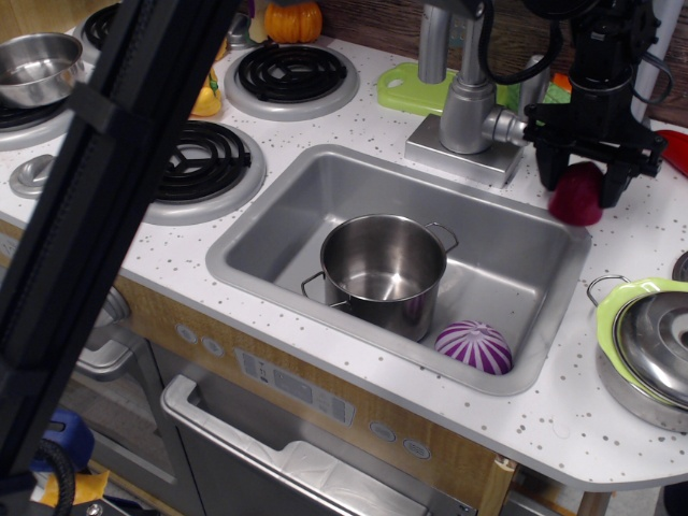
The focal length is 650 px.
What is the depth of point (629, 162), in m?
0.460
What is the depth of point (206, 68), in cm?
17.5
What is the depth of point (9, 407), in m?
0.180
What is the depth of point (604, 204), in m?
0.497
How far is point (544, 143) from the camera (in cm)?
49.2
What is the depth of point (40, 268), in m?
0.174
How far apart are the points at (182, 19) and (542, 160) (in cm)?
39.4
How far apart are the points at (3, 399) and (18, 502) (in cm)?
4.0
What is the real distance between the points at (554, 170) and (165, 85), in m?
0.404
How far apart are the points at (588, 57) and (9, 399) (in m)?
0.391
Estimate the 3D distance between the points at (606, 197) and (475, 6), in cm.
34.5
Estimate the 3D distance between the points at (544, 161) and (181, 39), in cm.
39.3
